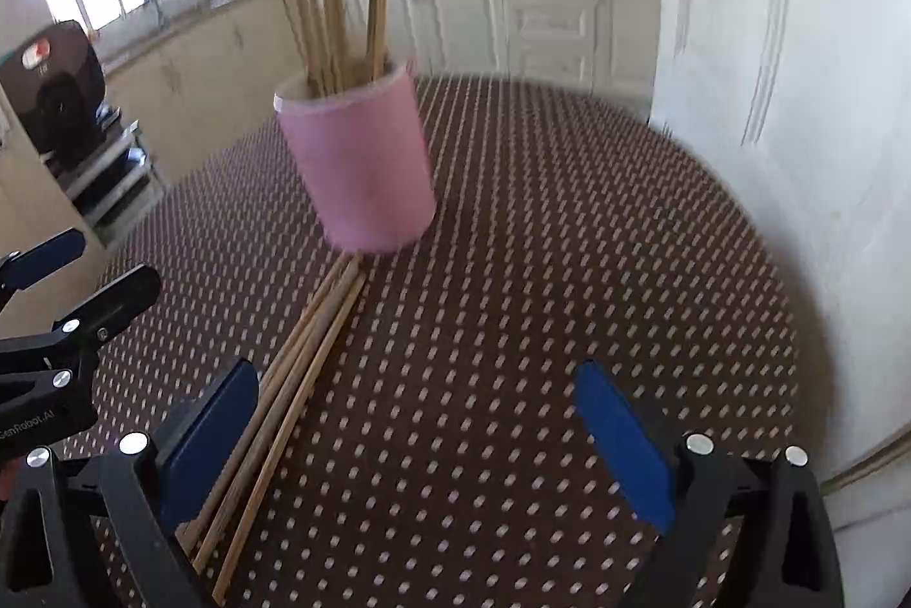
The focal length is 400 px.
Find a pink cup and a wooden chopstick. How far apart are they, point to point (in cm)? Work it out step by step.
Pink cup: pixel (358, 147), depth ≈ 20.5 cm
Wooden chopstick: pixel (301, 397), depth ≈ 19.0 cm
Difference in the image plane ≈ 13.3 cm
Depth difference = 20.5 − 19.0 = 1.5 cm
Distance = √(difference in the image plane² + depth difference²) = √(13.3² + 1.5²) = 13.4 cm
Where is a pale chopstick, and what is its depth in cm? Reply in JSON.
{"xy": [312, 336], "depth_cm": 21.4}
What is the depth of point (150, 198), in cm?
85.9
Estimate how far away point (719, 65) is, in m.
0.381
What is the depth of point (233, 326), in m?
0.234
